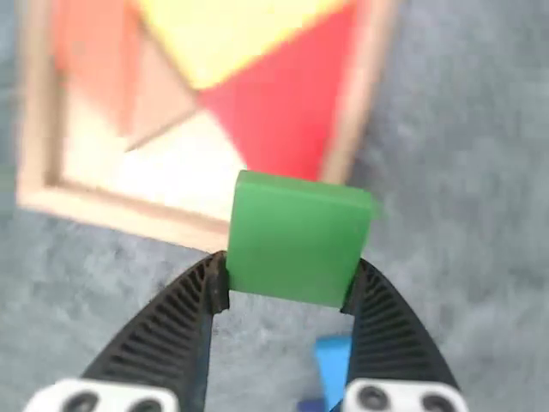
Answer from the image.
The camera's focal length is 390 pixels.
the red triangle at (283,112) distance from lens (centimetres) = 14
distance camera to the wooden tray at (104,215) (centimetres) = 16
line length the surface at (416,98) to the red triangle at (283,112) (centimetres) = 5
